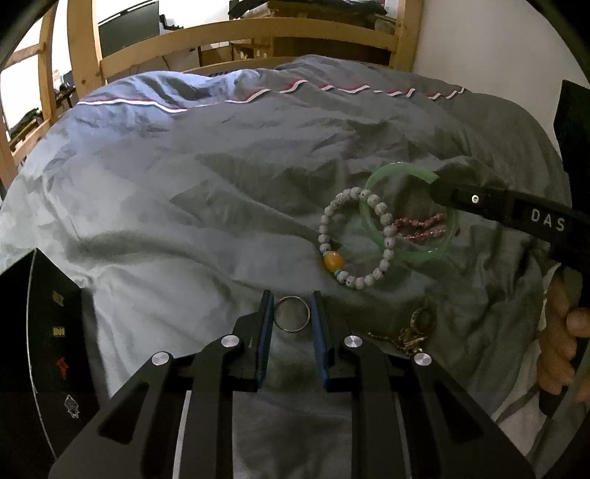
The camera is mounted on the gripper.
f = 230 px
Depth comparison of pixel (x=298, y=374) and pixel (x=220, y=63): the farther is pixel (x=220, y=63).
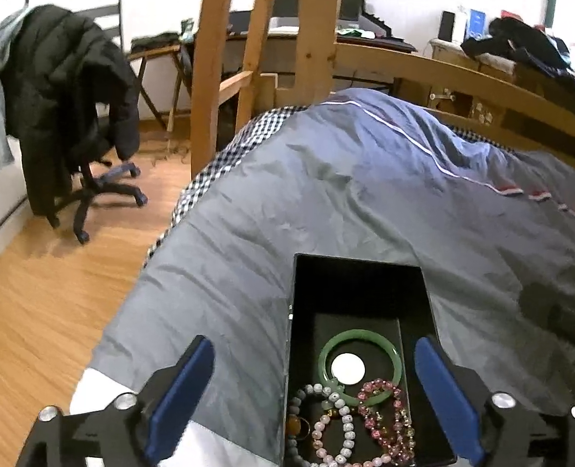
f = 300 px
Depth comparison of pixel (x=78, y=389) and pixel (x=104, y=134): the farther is pixel (x=104, y=134).
